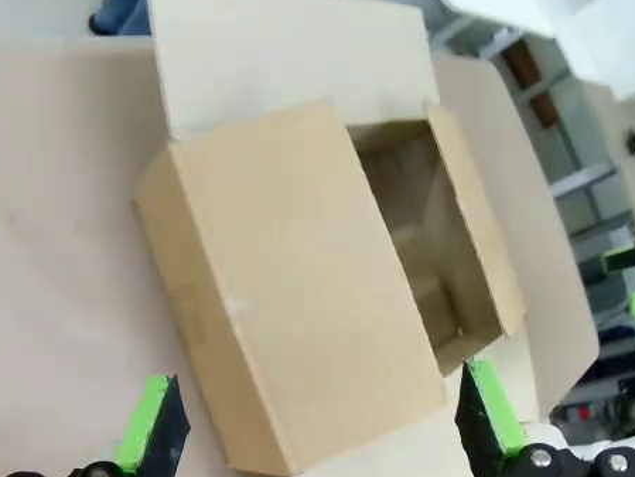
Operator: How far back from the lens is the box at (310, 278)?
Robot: 348 mm
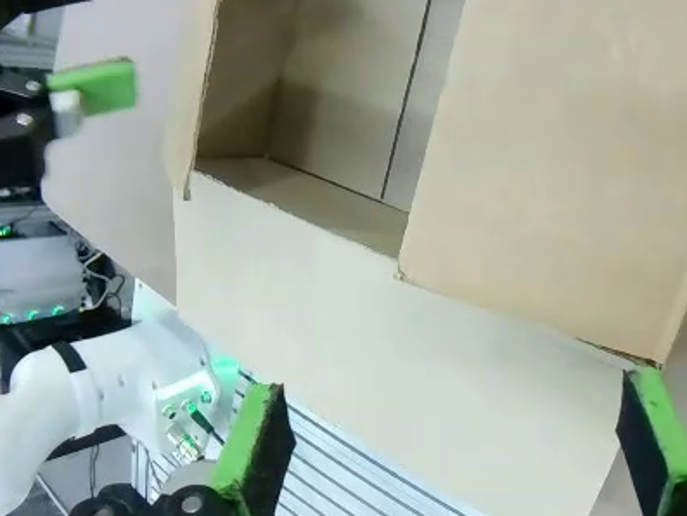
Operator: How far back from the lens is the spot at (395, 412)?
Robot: 356 mm
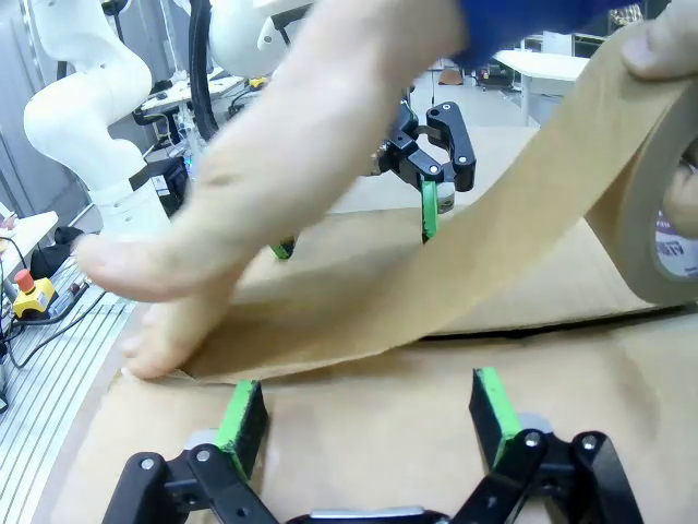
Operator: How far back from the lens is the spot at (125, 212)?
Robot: 567 mm
